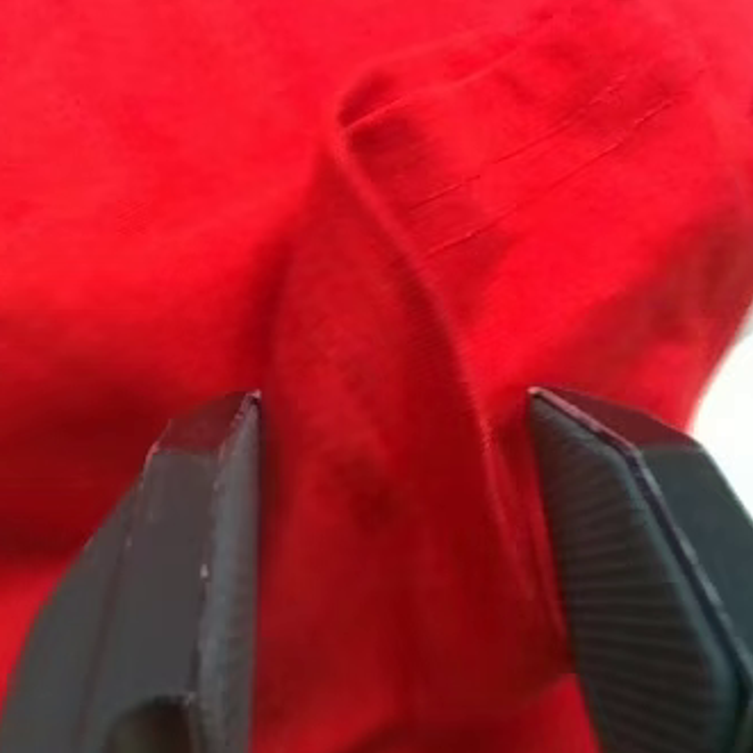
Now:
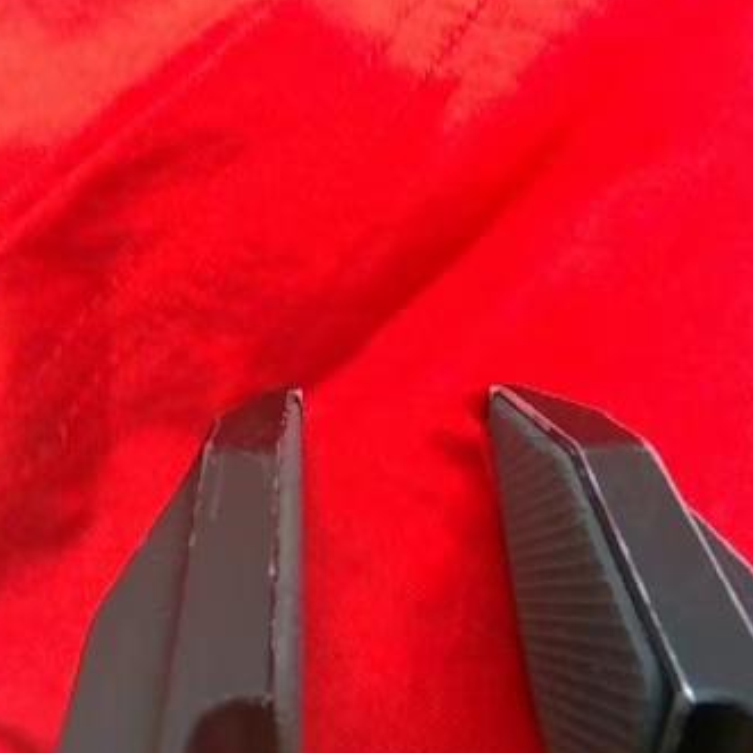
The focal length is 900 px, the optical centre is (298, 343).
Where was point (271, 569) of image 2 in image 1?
on the gripper
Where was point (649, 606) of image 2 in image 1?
on the gripper
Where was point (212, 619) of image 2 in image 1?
on the gripper
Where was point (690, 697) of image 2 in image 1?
on the gripper
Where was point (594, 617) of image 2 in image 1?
on the gripper
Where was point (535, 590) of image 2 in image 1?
on the gripper
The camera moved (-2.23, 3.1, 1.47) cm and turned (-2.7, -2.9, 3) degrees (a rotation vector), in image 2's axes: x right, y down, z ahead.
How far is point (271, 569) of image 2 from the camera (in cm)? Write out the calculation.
Match in image 1: it moves with the camera, so can't triangulate
Depth ≈ 6.5 cm
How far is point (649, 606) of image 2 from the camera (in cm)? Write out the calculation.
Match in image 1: it moves with the camera, so can't triangulate
Depth ≈ 6.1 cm
